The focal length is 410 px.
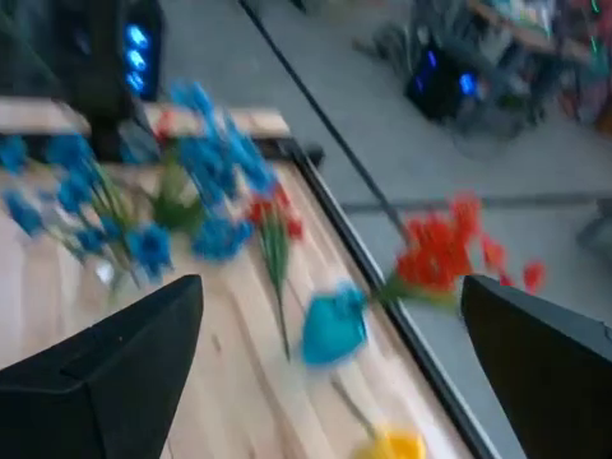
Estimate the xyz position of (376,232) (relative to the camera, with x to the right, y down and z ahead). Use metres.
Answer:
(0.366, 0.016, 2.156)

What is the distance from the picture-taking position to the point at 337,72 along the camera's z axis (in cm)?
351.1

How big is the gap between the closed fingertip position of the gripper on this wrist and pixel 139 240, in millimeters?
277

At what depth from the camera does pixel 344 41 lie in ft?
13.43

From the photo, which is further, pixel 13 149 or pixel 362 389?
pixel 362 389

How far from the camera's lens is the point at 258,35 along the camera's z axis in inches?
140.00

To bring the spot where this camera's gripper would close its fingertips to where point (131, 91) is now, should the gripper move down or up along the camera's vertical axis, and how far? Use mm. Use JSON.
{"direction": "up", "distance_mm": 231}

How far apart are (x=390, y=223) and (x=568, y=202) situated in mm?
1763

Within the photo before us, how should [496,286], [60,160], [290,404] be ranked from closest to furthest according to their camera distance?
[496,286] < [60,160] < [290,404]

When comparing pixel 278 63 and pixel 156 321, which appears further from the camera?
pixel 278 63

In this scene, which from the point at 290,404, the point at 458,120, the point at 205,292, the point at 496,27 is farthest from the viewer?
the point at 458,120

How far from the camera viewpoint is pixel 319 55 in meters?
3.64

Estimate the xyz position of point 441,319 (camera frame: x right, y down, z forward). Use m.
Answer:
(0.617, 0.408, 1.890)

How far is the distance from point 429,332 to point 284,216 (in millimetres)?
1318

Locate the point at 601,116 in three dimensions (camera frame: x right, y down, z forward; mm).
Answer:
(3079, -1177, 4285)

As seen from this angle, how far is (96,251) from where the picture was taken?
34.1cm

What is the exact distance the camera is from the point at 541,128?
13.273 feet

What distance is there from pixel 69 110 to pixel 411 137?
2656 millimetres

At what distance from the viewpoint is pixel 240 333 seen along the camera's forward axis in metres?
0.57

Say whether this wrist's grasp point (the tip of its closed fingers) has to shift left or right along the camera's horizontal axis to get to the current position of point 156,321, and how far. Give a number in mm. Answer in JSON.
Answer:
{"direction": "left", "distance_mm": 39}

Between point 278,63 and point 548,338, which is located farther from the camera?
point 278,63

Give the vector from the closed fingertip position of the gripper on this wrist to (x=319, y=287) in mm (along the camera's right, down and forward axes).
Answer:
(11, 75, 559)

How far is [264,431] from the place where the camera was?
19.19 inches

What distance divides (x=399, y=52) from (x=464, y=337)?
10.263 feet

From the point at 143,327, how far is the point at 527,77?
387.7 cm

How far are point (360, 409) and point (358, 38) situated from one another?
432.7 cm

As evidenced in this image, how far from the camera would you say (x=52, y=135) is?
0.70 meters
